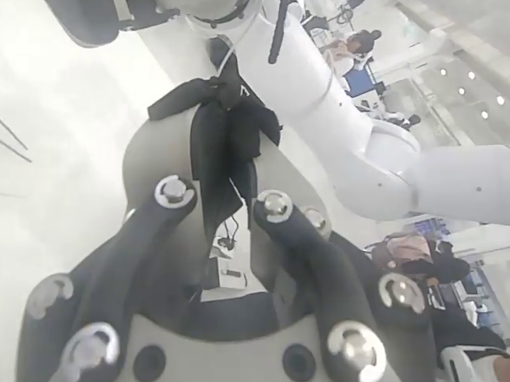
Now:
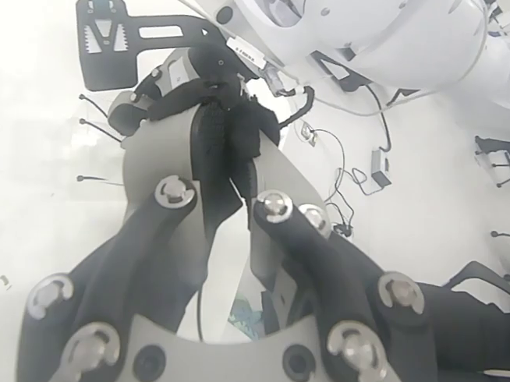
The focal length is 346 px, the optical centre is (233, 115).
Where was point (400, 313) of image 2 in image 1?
on the gripper
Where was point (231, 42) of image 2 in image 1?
moved
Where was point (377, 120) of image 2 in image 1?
hidden
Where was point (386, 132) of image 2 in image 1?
hidden
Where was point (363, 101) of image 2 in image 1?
hidden
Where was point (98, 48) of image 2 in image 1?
moved
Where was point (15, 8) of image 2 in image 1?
out of view
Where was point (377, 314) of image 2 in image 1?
on the gripper
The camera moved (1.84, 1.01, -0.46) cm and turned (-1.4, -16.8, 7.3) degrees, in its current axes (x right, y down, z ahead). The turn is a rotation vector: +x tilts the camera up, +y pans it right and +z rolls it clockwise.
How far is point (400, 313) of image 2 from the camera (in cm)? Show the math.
Same point in image 1: it moves with the camera, so can't triangulate
Depth ≈ 7.0 cm
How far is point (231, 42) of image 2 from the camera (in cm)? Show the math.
Same point in image 1: it moved, so can't triangulate
Depth ≈ 26.3 cm
